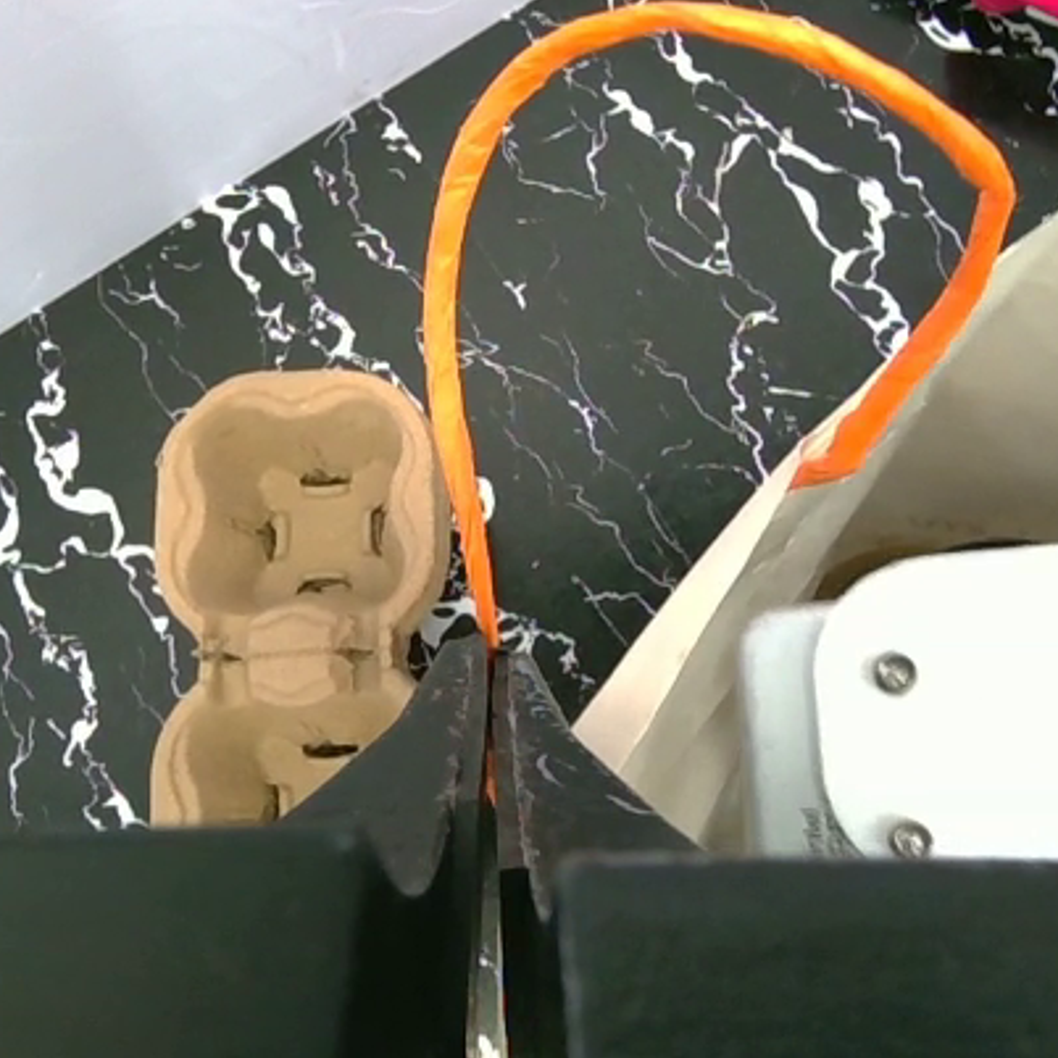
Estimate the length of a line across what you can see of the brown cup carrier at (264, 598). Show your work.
Actual size ≈ 9.7 cm
Opposite edges: (167, 597), (433, 602)
Size in pixels = √((433 - 167)² + (602 - 597)²) = 266 px
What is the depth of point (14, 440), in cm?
48.4
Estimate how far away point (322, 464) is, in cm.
41.3
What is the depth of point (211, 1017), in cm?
3.0
